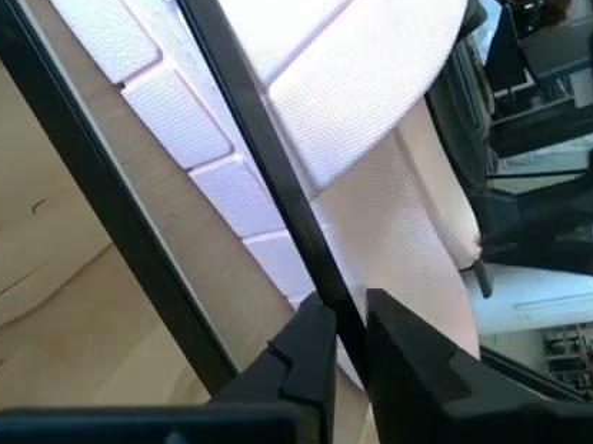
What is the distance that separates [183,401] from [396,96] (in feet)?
0.82

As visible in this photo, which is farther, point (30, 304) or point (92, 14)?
point (30, 304)

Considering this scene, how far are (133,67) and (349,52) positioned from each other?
0.154 feet

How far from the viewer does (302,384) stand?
0.205 ft

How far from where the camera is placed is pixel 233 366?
118 mm

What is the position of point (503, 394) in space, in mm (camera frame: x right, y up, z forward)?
(27, -23, 60)

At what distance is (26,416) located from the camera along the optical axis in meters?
0.03

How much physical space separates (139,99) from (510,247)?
16.2cm

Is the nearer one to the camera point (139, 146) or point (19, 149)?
point (139, 146)

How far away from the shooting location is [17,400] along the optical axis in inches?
8.08

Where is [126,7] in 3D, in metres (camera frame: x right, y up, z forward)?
(-0.034, 0.043, 0.094)

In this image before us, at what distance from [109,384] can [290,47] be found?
0.22 m

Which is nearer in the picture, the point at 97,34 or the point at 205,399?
the point at 97,34

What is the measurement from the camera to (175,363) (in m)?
0.29

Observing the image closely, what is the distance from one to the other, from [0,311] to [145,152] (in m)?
0.15

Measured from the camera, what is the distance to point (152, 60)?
100 millimetres

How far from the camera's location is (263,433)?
0.112 ft

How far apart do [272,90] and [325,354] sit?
0.176ft

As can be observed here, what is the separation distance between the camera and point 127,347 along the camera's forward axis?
260 millimetres

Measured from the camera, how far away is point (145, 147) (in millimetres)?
109

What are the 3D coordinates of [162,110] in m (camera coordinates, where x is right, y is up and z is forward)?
(-0.031, 0.025, 0.107)
